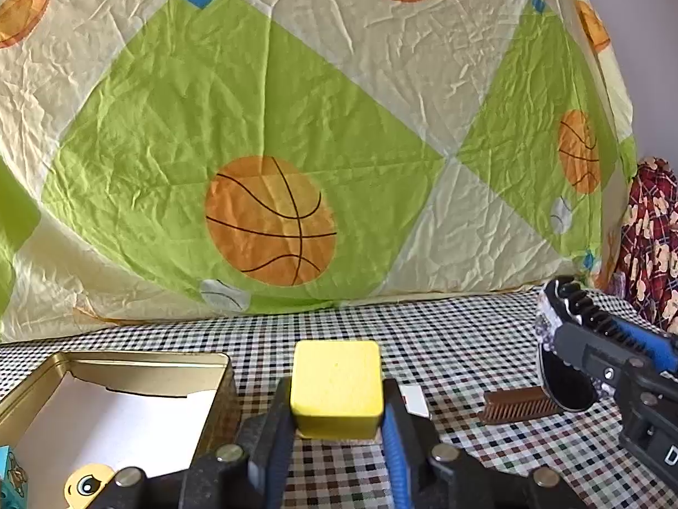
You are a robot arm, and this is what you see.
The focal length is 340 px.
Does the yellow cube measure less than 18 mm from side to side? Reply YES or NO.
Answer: NO
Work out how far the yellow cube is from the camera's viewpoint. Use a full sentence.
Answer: The yellow cube sits 107 mm from the camera.
